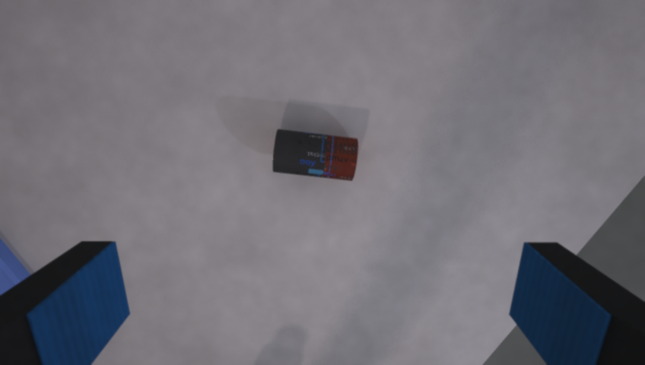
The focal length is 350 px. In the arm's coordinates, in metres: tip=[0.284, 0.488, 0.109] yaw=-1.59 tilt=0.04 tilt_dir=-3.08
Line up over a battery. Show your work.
Battery: pixel (315, 154)
Where the gripper would land: (319, 128)
Offset right in the image ≈ -0.003 m
Offset up in the image ≈ -0.013 m
Image right, in the arm's axes = (cos(yaw), sin(yaw)) = (cos(-1.59), sin(-1.59)) = (-0.019, -1.000)
Image up, in the arm's axes = (-sin(yaw), cos(yaw)) = (1.000, -0.019)
Move = offset right · image right + offset up · image up = -0.003 · (-0.019, -1.000) + (-0.013) · (1.000, -0.019) = (-0.013, 0.003) m
New position = tip + move = (0.284, 0.488) + (-0.013, 0.003) = (0.271, 0.491) m
Distance to move = √((-0.013)² + 0.003²) = 0.013 m
Lined up already (within 0.02 m)? 0.013 < 0.02, so yes
